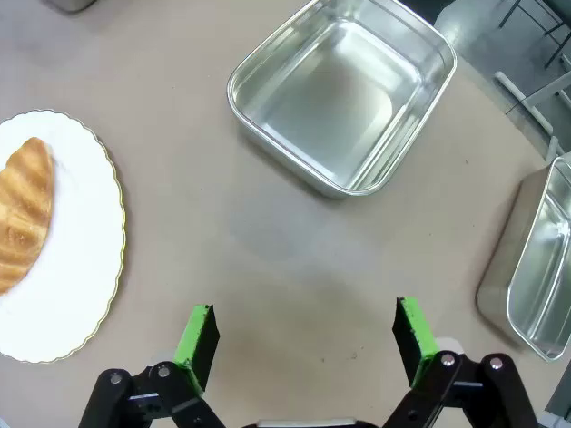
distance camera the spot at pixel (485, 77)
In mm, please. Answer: About 1393 millimetres.
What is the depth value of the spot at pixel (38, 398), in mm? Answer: About 208 millimetres.
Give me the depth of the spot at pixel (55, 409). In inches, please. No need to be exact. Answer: About 8 inches.
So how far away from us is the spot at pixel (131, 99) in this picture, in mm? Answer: About 257 millimetres.
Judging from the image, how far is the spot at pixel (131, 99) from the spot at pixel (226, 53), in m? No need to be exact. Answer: About 0.09 metres.
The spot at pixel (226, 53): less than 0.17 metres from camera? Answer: No.
